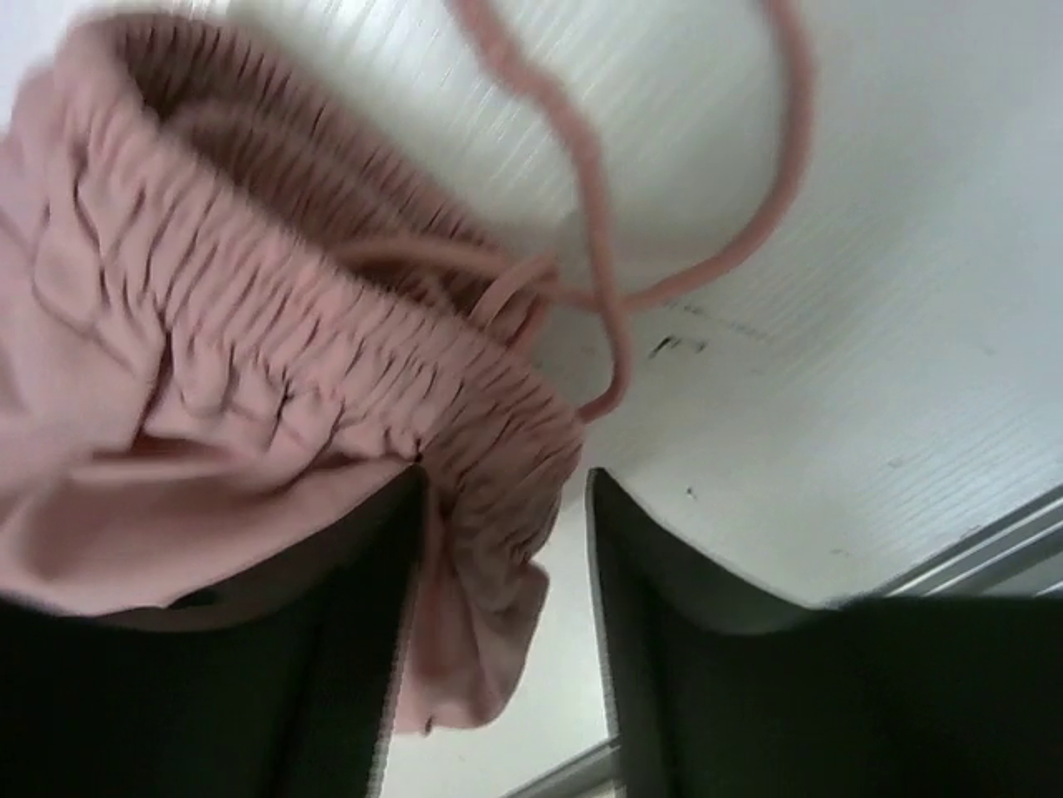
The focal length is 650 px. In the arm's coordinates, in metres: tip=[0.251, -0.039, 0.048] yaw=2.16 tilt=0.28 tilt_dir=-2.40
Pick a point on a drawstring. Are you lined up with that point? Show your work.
Drawstring: pixel (495, 45)
Spot straight below the gripper: (504, 481)
Gap right in the picture ~ -0.004 m
Gap up in the picture ~ 0.084 m
Picture right, in the arm's axes = (cos(yaw), sin(yaw)) = (cos(2.16), sin(2.16)) = (-0.556, 0.831)
Picture up, in the arm's axes = (-sin(yaw), cos(yaw)) = (-0.831, -0.556)
Move = gap right * picture right + gap up * picture up = -0.004 * (-0.556, 0.831) + 0.084 * (-0.831, -0.556) = (-0.068, -0.050) m
Goal = tip + move = (0.251, -0.039) + (-0.068, -0.050) = (0.183, -0.089) m
Distance to move = sqrt((-0.068)**2 + (-0.050)**2) = 0.084 m
Lined up (within 0.02 m)? 0.084 >= 0.02, so no
